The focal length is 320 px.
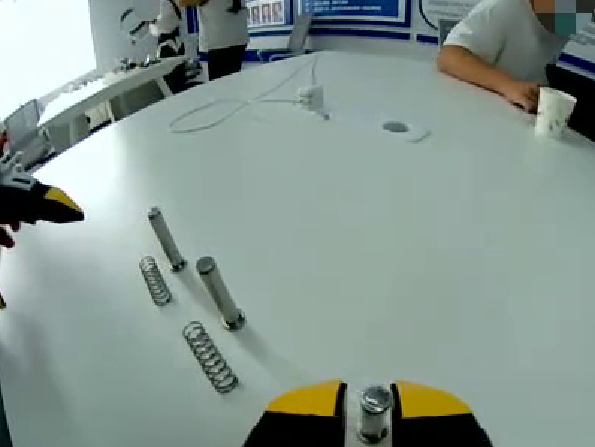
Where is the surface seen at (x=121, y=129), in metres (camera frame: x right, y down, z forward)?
(-0.437, -0.223, 0.656)

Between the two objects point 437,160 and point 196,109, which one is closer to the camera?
point 437,160

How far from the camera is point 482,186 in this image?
0.982 ft

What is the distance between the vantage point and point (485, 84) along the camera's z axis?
60.9cm

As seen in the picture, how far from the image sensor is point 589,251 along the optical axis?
199 mm

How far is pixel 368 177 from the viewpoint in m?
0.334

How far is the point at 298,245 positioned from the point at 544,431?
22.8 centimetres

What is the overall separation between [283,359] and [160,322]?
0.103m

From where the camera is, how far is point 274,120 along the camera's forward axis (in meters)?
0.510

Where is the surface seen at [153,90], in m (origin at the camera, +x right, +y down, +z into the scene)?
(-1.396, -1.202, 2.528)

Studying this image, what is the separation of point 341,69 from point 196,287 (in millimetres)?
764

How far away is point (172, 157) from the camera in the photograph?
0.452 m

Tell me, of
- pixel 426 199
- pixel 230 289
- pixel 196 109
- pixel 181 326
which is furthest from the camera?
pixel 196 109

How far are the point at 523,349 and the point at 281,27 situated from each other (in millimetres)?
3332

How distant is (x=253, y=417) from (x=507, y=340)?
16.7cm

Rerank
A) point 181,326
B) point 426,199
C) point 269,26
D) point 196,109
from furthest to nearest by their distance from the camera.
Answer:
point 269,26 → point 196,109 → point 426,199 → point 181,326

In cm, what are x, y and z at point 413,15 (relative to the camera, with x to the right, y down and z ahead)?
(72.6, -149.8, 177.5)

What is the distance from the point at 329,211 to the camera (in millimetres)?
294

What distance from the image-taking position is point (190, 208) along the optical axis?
331 millimetres

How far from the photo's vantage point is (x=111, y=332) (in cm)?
21.4

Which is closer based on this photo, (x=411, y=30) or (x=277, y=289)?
(x=277, y=289)

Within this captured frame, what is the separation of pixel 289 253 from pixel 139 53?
15.595ft

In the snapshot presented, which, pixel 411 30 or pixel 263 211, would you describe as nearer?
pixel 263 211
